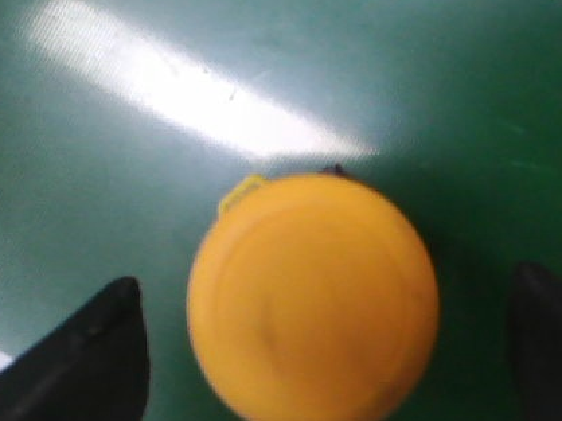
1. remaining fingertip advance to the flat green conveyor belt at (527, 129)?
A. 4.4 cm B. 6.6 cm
B
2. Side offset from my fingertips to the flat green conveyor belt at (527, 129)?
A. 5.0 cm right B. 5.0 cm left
A
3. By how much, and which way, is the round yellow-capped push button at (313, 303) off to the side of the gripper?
0.4 cm left
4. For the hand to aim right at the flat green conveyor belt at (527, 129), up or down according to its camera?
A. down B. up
B
